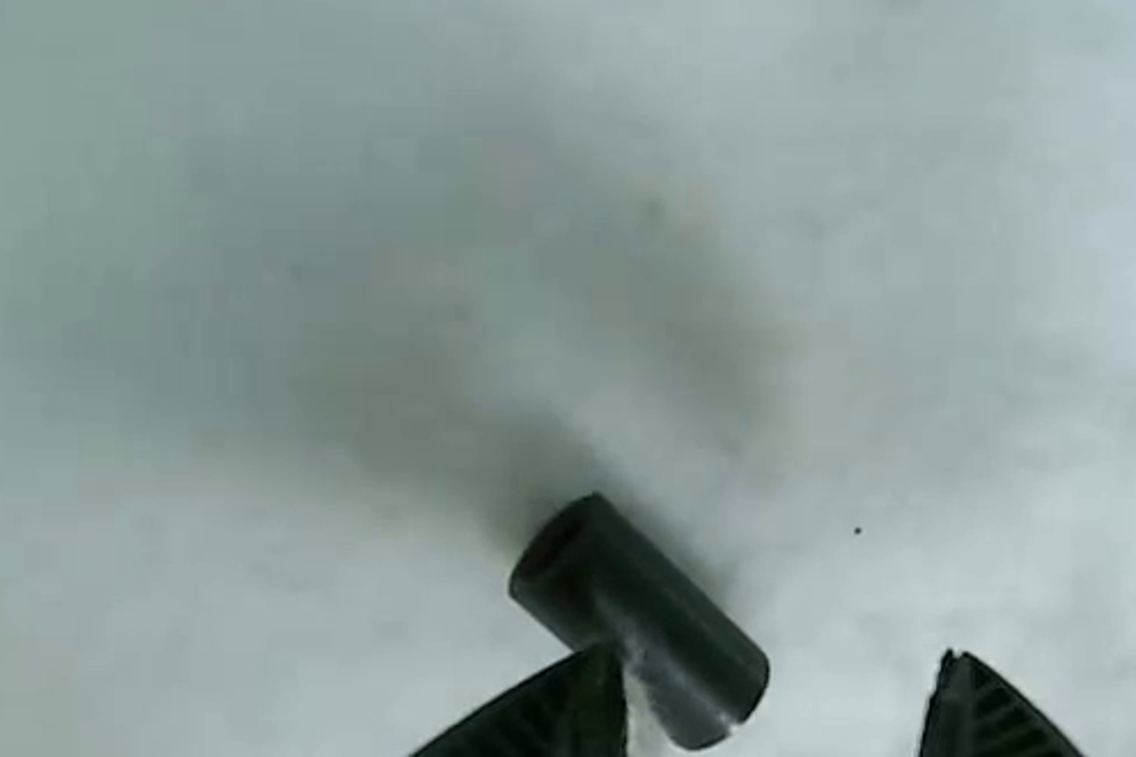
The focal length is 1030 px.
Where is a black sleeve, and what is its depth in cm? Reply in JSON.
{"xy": [632, 622], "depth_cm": 12.9}
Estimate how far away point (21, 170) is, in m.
0.11
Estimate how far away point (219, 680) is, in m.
0.13
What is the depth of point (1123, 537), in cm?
16.8
